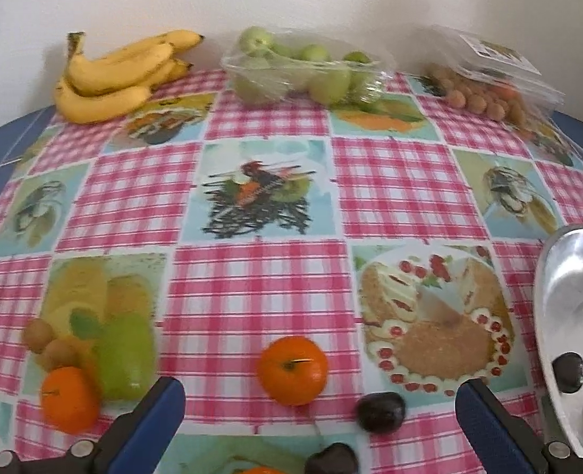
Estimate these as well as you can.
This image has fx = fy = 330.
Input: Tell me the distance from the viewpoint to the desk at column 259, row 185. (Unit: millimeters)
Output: 266mm
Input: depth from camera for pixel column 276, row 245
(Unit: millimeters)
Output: 227mm
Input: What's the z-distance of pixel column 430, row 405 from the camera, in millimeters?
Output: 157mm
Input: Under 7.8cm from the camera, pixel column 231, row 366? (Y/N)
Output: N
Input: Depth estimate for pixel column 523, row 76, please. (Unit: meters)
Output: 0.291m
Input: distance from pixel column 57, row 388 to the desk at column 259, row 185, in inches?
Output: 8.2in
